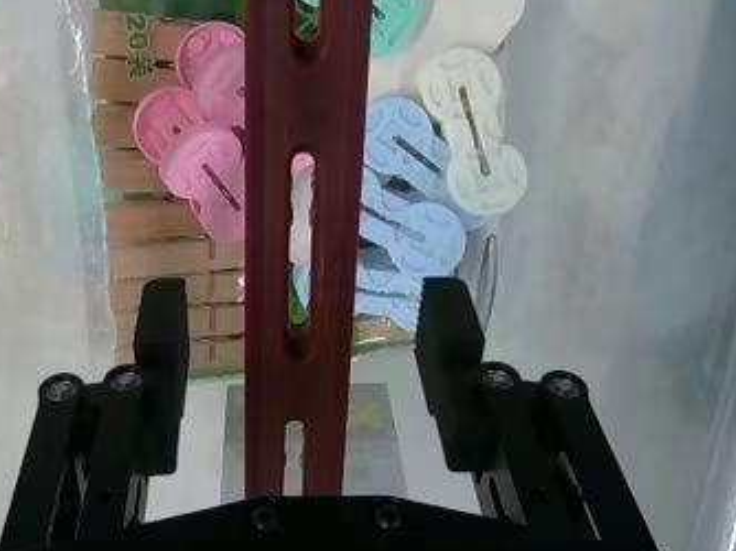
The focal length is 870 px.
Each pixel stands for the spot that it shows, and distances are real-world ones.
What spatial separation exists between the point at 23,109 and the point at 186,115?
0.072 meters

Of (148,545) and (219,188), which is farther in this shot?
(219,188)

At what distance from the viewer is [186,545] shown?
118 mm

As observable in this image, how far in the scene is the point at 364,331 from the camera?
29.8cm

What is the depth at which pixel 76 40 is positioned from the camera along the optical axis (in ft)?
0.839

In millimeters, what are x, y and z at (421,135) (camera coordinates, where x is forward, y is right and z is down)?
(248, 15, -40)

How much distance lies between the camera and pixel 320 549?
0.392ft

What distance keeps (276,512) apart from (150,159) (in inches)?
5.80

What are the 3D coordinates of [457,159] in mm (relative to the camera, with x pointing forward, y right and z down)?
(250, 25, -33)

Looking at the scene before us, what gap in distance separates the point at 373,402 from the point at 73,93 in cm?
14.5

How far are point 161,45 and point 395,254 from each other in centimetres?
9.1

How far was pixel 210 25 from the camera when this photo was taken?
0.749 feet

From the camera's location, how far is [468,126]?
24.7 centimetres

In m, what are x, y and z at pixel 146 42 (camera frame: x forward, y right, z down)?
(0.236, -0.063, -0.066)

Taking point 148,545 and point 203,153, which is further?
point 203,153

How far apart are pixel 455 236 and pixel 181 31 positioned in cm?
9.8

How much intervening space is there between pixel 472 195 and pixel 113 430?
13.9 cm

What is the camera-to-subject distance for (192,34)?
0.754 feet

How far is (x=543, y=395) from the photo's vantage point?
0.161 metres

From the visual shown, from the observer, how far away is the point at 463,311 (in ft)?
0.574
